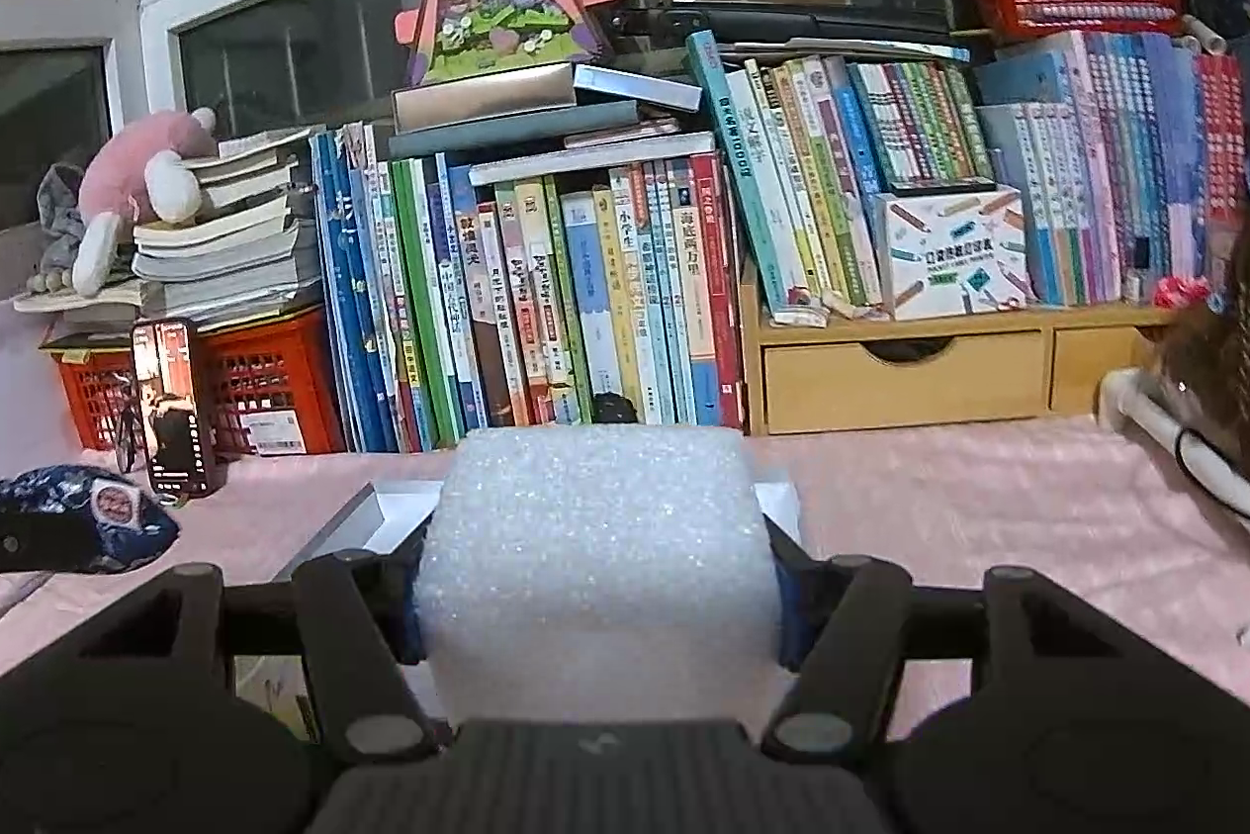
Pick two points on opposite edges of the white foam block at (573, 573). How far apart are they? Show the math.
True span ≈ 5.2 cm
Edges: (420, 568), (775, 580)
Apparent span = √((775 − 420)² + (580 − 568)²) = 355 px
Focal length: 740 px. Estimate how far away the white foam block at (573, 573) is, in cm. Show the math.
Depth = focal length × true span / apparent span = 740 × 5.2 / 355 = 10.8 cm
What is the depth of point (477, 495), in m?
0.114
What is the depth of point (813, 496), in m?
0.483
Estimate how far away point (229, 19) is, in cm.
81.5
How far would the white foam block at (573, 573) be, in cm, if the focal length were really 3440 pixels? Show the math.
Depth = focal length × true span / apparent span = 3440 × 5.2 / 355 = 50.4 cm
